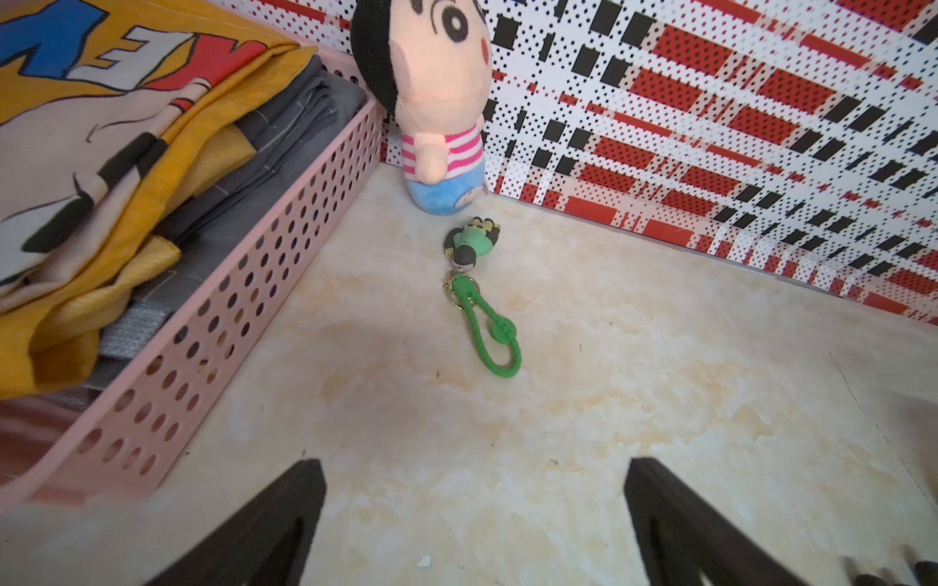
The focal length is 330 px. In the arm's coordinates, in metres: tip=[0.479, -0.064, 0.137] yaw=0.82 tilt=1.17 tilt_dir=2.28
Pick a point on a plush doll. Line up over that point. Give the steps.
Plush doll: pixel (431, 101)
Where the gripper would land: (418, 525)
Error right in the image ~ -0.030 m, after correcting for the viewing angle (in raw pixels, the point is right of the landing spot)
Error up in the image ~ 0.229 m
Image right, in the arm's axes = (cos(yaw), sin(yaw)) = (cos(0.82), sin(0.82)) = (0.682, 0.731)
Image up, in the arm's axes = (-sin(yaw), cos(yaw)) = (-0.731, 0.682)
Move = error right * image right + error up * image up = -0.030 * (0.682, 0.731) + 0.229 * (-0.731, 0.682) = (-0.188, 0.134) m
New position = tip + move = (0.479, -0.064) + (-0.188, 0.134) = (0.291, 0.070) m
Distance to move = sqrt((-0.188)**2 + 0.134**2) = 0.231 m
Lined up to begin with (within 0.02 m)? 0.231 >= 0.02, so no
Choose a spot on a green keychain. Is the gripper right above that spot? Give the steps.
Green keychain: pixel (487, 314)
Where the gripper would land: (418, 525)
Error right in the image ~ 0.042 m
Error up in the image ~ 0.139 m
Image right, in the arm's axes = (cos(yaw), sin(yaw)) = (cos(0.82), sin(0.82)) = (0.682, 0.731)
Image up, in the arm's axes = (-sin(yaw), cos(yaw)) = (-0.731, 0.682)
Move = error right * image right + error up * image up = 0.042 * (0.682, 0.731) + 0.139 * (-0.731, 0.682) = (-0.073, 0.126) m
New position = tip + move = (0.479, -0.064) + (-0.073, 0.126) = (0.406, 0.062) m
Distance to move = sqrt((-0.073)**2 + 0.126**2) = 0.146 m
Lined up (within 0.02 m)? 0.146 >= 0.02, so no
